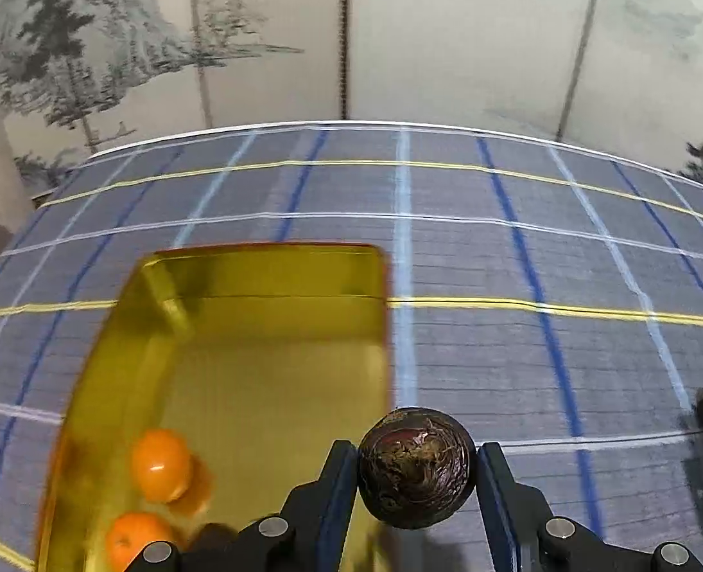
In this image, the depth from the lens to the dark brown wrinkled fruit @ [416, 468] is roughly 9.9 centimetres.
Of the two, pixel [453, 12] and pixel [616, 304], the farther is pixel [453, 12].
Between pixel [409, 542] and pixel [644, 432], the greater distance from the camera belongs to pixel [644, 432].
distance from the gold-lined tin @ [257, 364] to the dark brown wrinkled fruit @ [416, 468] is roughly 16.4 centimetres
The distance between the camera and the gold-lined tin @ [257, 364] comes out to 24.3 centimetres.
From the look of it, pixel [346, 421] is 21.2 centimetres from the camera.
